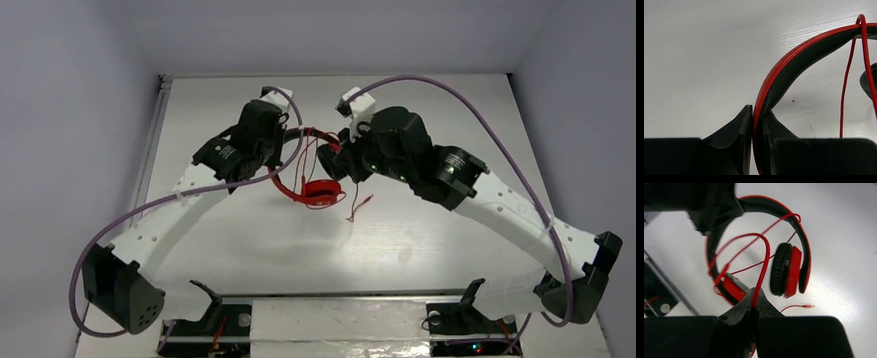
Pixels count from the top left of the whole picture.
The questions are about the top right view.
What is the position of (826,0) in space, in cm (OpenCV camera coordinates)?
(13.1, -17.2, 33.6)

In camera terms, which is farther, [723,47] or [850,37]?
[723,47]

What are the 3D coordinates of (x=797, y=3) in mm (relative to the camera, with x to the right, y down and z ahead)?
(74, -167, 342)

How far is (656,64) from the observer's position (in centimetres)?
37.4

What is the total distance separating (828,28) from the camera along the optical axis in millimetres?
336

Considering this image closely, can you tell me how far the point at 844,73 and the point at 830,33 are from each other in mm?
249

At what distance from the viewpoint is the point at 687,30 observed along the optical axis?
36.7 centimetres

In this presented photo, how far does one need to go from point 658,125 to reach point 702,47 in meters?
0.194

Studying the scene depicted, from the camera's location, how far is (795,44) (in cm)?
34.3

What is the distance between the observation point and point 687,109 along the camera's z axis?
0.368 m

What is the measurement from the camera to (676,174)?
0.097ft

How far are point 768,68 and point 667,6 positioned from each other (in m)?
0.253

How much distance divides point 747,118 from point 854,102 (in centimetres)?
29.6

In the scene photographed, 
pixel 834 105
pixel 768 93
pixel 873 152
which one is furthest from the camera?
pixel 834 105

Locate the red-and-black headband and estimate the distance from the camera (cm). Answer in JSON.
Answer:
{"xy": [798, 56], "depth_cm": 11.3}

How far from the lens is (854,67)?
33.2 cm

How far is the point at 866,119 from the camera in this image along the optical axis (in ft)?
1.083

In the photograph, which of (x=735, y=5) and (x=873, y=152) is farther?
(x=735, y=5)
